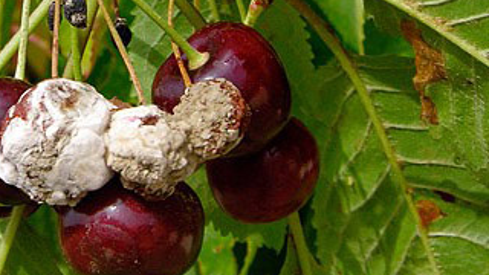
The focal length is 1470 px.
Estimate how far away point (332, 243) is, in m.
0.274
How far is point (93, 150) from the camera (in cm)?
22.2
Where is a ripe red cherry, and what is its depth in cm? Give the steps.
Position in the image: (132, 237)
Endpoints: (60, 242), (202, 232)
Apparent span = √((202 - 60)² + (242 - 232)²) = 142 px
True span ≈ 2.2 cm
Depth = focal length × true span / apparent span = 1470 × 2.2 / 142 = 22.8 cm
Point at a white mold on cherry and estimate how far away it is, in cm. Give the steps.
Position in the image: (55, 142)
Endpoints: (38, 202), (75, 81)
Apparent span = √((75 - 38)² + (202 - 81)²) = 127 px
True span ≈ 1.9 cm
Depth = focal length × true span / apparent span = 1470 × 1.9 / 127 = 22.0 cm
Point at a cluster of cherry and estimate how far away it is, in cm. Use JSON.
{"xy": [119, 213], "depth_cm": 22.4}
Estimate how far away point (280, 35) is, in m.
0.272
